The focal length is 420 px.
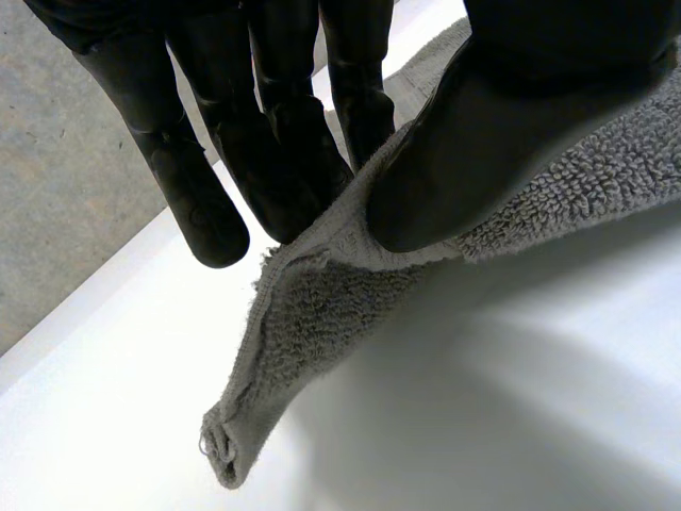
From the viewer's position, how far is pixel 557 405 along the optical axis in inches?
6.29

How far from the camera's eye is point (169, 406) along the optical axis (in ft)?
0.843

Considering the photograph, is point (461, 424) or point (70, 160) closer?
point (461, 424)

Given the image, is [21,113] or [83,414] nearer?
[83,414]

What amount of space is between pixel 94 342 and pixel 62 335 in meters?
0.105

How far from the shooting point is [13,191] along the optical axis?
512 mm

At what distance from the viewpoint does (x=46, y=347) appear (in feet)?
1.509

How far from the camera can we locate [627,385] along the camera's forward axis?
0.154 m

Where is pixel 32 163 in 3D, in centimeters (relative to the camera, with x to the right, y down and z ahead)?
(-38.5, -11.9, 51.5)

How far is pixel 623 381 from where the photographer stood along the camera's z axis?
15.5 centimetres

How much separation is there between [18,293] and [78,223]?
0.116 m

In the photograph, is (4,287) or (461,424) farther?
(4,287)

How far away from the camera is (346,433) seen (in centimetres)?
19.2

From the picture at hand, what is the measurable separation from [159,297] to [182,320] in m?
0.066

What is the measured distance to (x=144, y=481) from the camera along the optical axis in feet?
0.738

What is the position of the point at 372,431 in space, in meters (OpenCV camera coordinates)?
(0.014, 0.077, 0.186)

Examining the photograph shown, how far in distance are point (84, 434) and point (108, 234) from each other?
36.3cm
